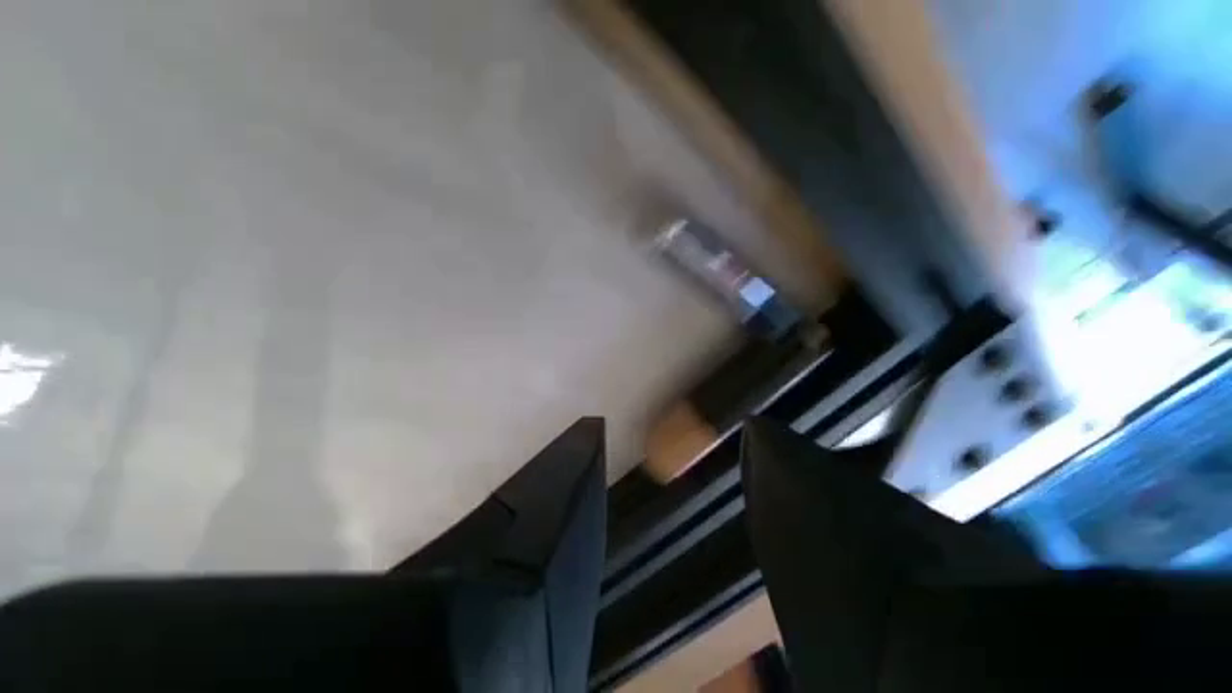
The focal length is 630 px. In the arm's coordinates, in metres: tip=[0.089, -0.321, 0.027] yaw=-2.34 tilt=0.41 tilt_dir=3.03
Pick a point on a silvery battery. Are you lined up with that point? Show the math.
Silvery battery: pixel (711, 264)
Going straight down, the gripper lands at: (626, 340)
Offset right in the image: about 0.017 m
Offset up in the image: about 0.019 m
Image right, in the arm's axes = (cos(yaw), sin(yaw)) = (cos(-2.34), sin(-2.34)) = (-0.696, -0.718)
Image up, in the arm's axes = (-sin(yaw), cos(yaw)) = (0.718, -0.696)
Move = offset right * image right + offset up * image up = 0.017 * (-0.696, -0.718) + 0.019 * (0.718, -0.696) = (0.002, -0.025) m
Goal = tip + move = (0.089, -0.321) + (0.002, -0.025) = (0.091, -0.346) m
Distance to move = sqrt(0.002^2 + (-0.025)^2) = 0.025 m
Lined up (within 0.02 m)? 0.025 >= 0.02, so no
